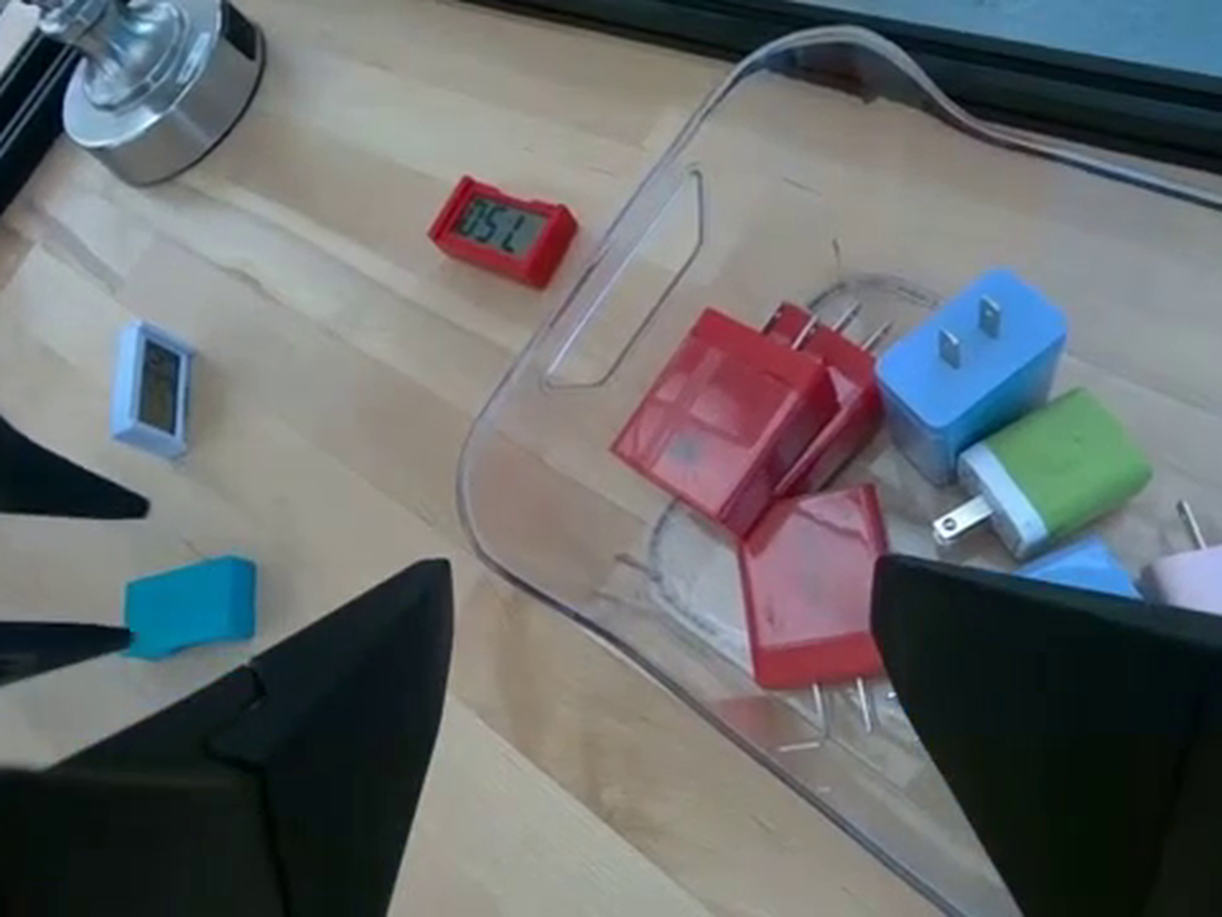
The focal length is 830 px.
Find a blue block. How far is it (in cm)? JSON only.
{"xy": [187, 607], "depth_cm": 35.9}
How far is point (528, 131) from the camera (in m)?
0.394
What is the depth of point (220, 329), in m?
0.434
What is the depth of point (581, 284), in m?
0.354
